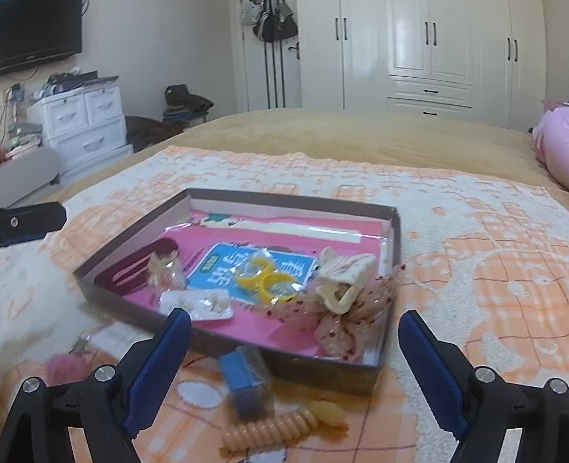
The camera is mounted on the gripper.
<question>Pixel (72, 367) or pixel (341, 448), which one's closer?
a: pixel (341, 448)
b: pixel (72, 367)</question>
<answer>a: pixel (341, 448)</answer>
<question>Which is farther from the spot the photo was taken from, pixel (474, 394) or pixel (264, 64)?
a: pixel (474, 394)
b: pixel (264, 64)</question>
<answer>b: pixel (264, 64)</answer>
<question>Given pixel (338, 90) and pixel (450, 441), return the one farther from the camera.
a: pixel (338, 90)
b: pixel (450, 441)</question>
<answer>a: pixel (338, 90)</answer>
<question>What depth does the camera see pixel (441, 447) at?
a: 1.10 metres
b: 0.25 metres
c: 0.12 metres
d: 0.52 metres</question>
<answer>c: 0.12 metres</answer>
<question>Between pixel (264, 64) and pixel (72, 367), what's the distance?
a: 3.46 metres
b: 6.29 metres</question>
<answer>a: 3.46 metres</answer>
